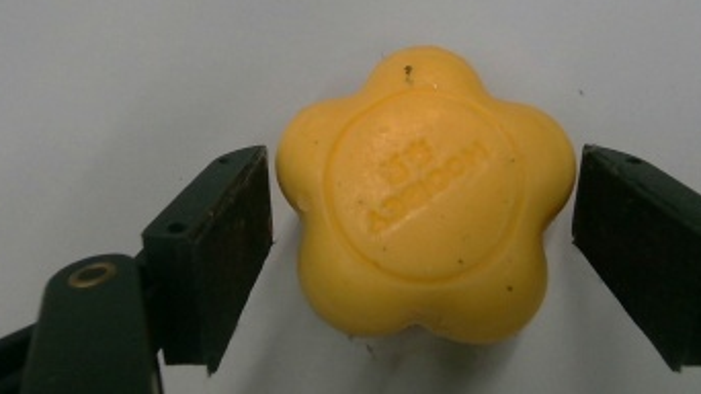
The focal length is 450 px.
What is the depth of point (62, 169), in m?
0.132
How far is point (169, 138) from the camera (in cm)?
13.2
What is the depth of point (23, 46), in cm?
14.6
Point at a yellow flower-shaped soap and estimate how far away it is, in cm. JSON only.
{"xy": [425, 167], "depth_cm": 8.8}
